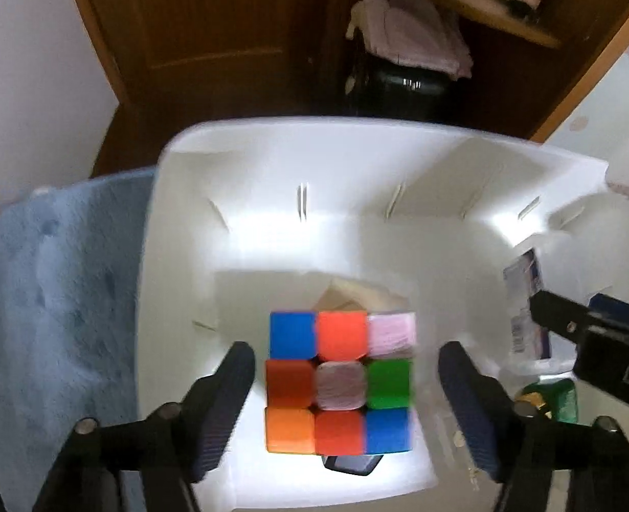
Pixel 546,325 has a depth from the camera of 12 cm.
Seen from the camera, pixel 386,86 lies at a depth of 67 cm.
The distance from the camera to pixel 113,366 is 17 cm.
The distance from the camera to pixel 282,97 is 109 cm.
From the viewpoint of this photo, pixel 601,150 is 51 cm away.
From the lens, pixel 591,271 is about 18 cm away.
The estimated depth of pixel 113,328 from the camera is 18 cm.
